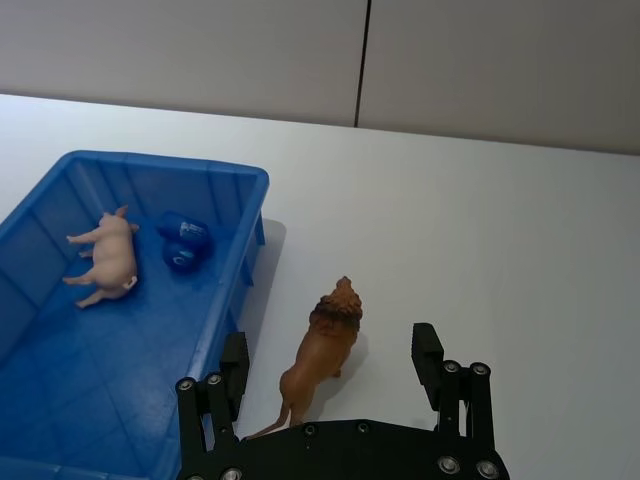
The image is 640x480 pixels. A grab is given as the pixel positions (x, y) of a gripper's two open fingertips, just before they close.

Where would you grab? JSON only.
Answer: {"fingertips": [[149, 245], [219, 252]]}

